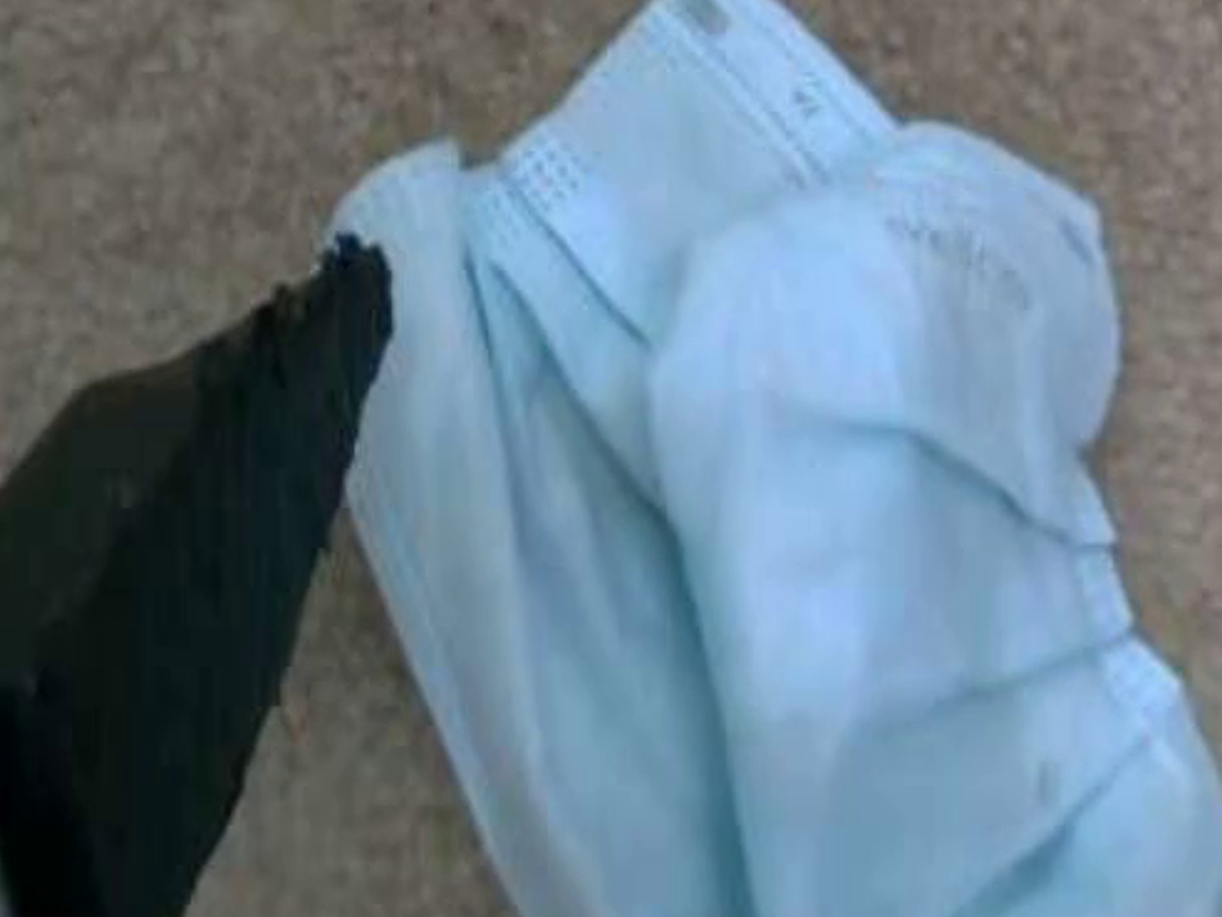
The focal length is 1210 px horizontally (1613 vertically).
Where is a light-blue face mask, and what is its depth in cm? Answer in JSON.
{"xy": [732, 521], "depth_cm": 13.3}
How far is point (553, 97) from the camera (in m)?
0.16
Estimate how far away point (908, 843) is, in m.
0.13
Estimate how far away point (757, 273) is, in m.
0.14
